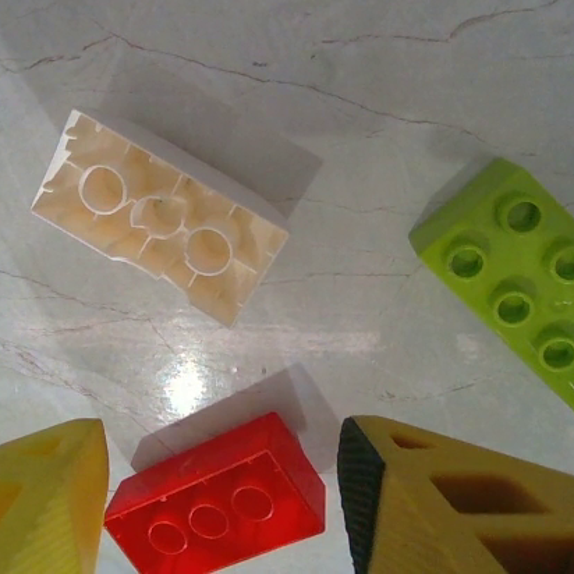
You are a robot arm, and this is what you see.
Q: Moving your eyes upward from the bottom of the picture, which do you hit first: the upturned cream lego at [159, 236] or the red lego at [236, 477]?
(1) the upturned cream lego
(2) the red lego
A: (2)
Q: If the screen darkens row by row starting at the bottom, which of the red lego at [236, 477] or the upturned cream lego at [159, 236] goes dark first?
(1) the upturned cream lego
(2) the red lego
A: (2)
